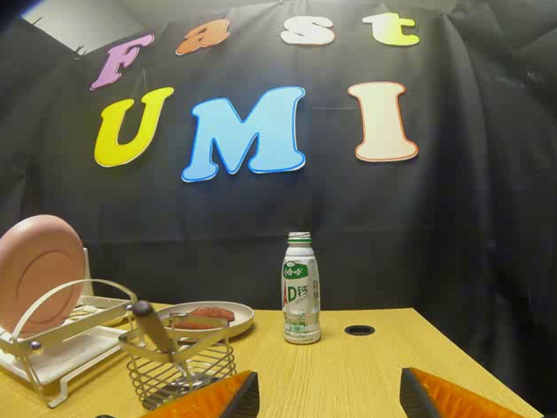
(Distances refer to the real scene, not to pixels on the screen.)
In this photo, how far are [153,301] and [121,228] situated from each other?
25.3 centimetres

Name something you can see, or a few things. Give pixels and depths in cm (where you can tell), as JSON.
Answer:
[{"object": "white wire dish rack", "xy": [50, 345]}, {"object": "shallow beige dish", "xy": [243, 318]}, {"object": "dark-handled spoon", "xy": [153, 328]}, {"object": "pink plate", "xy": [34, 272]}, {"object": "wire basket", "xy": [181, 368]}, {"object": "green label", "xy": [300, 290], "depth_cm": 41.0}]

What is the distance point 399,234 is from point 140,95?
37.77 inches

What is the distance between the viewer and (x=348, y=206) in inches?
26.45

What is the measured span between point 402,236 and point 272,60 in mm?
707

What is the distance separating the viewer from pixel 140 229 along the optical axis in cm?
75.5

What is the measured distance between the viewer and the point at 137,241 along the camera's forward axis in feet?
2.463

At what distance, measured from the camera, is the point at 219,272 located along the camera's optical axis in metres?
0.697

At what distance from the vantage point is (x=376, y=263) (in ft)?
2.081

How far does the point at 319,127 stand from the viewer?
721 millimetres

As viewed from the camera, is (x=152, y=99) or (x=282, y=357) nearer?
(x=282, y=357)

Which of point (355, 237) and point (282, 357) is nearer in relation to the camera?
point (282, 357)

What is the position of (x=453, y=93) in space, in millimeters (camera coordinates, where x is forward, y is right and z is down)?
(681, 473, -415)

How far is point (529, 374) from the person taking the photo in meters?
0.348

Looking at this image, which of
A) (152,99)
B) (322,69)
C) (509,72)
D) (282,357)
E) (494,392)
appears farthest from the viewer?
(152,99)

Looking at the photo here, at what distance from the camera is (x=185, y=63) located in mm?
864

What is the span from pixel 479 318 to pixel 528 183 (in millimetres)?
411

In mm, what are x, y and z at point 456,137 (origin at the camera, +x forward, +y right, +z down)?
(656, 452, -241)
